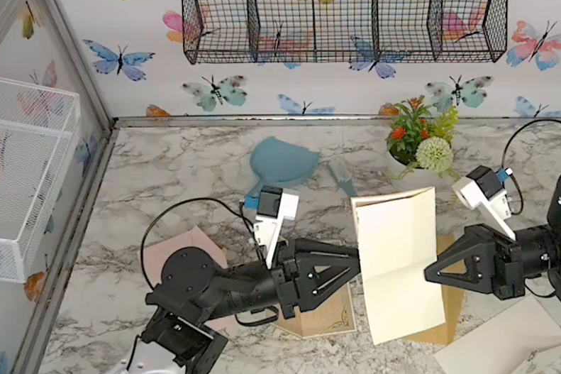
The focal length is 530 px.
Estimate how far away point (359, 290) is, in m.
0.62
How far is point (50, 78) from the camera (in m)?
1.07
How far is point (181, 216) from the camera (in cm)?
107.9
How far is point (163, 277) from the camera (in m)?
0.57
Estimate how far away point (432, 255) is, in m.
0.63
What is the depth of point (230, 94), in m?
1.23
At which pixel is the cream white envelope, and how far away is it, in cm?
(476, 363), 88.2 cm
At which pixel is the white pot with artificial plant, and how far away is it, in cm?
(420, 136), 99.8 cm
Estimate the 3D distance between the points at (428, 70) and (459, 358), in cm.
61.5
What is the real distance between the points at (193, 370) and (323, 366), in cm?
33.8
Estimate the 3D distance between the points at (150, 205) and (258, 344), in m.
0.39
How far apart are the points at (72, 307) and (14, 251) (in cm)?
35.9
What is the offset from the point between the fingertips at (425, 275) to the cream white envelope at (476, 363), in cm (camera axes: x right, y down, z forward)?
12.7, 19.2, 24.1
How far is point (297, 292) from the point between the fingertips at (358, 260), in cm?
8.8
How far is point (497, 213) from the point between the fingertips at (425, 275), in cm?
11.2
